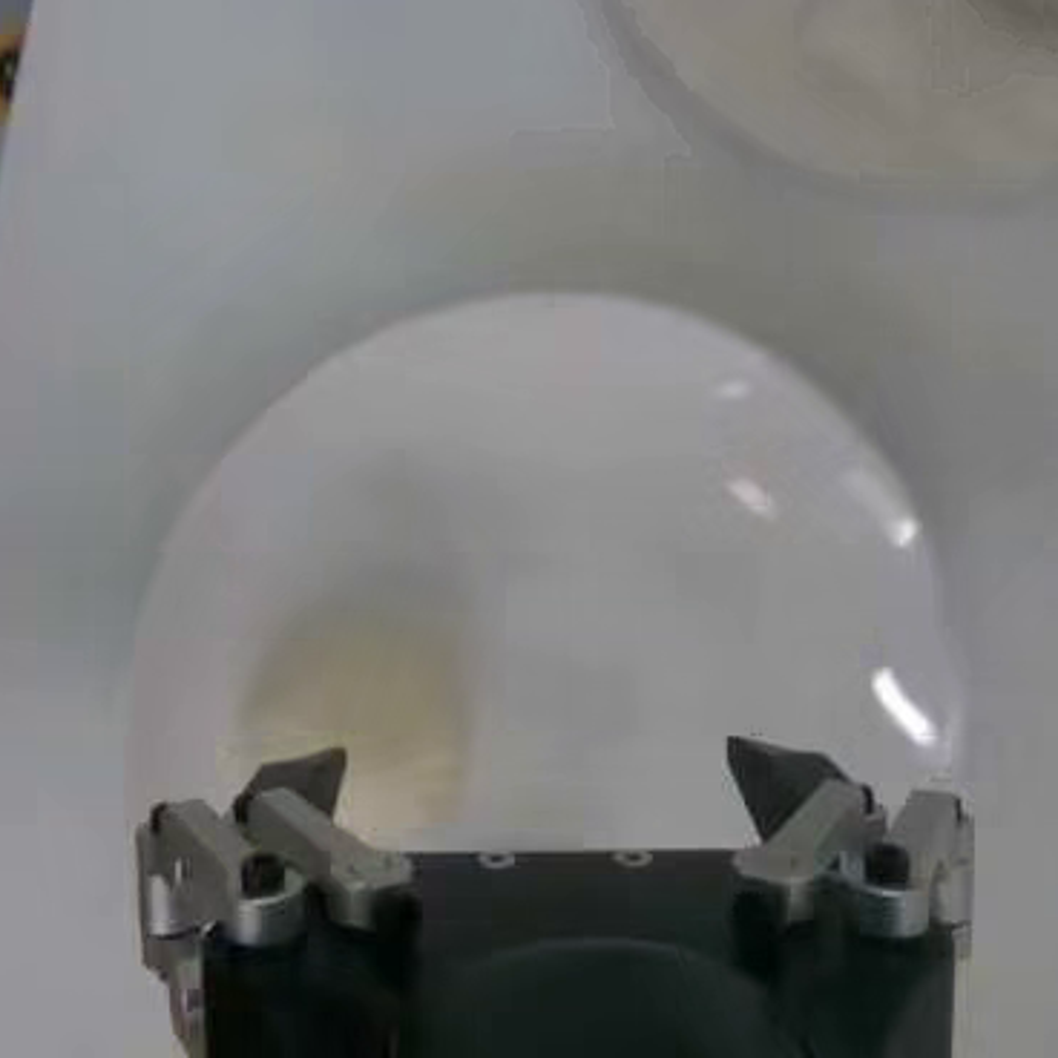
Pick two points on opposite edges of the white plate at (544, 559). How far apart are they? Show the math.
Real size ≈ 28.3 cm
Edge pixels: (159, 572), (932, 572)
Size in the image = 932 - 159 = 773 px
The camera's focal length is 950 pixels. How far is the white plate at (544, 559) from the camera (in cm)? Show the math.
Depth = focal length × real size / size in the image = 950 × 28.3 / 773 = 34.8 cm
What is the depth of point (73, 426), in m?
0.329
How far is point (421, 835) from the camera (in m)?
0.352
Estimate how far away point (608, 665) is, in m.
0.364
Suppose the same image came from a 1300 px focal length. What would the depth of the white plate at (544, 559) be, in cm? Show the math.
Depth = focal length × real size / size in the image = 1300 × 28.3 / 773 = 47.6 cm
